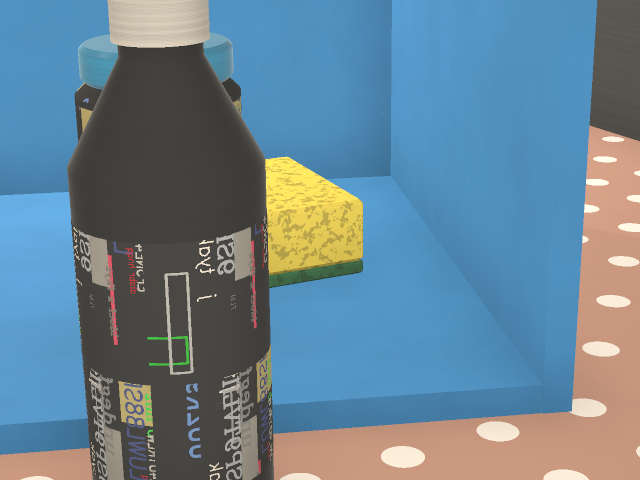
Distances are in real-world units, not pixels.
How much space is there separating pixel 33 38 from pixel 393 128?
0.714 feet

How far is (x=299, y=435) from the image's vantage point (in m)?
0.45

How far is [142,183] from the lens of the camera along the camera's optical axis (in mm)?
348

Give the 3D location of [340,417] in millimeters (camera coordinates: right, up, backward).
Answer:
(8, -67, -455)

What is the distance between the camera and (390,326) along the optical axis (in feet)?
1.70

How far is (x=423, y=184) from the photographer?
653 mm

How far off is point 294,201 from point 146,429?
21.5 centimetres

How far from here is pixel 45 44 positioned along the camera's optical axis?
2.265 ft

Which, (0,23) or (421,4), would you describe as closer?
(421,4)

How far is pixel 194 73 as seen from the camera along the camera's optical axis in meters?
0.36

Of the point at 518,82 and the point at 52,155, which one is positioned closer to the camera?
the point at 518,82

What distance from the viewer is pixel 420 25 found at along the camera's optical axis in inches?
25.14

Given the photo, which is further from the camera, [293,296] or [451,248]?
[451,248]

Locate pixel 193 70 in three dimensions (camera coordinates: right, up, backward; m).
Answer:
(-0.038, 0.050, -0.358)

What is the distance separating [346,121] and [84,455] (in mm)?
343

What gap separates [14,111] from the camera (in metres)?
0.70

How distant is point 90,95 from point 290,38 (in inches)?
10.29
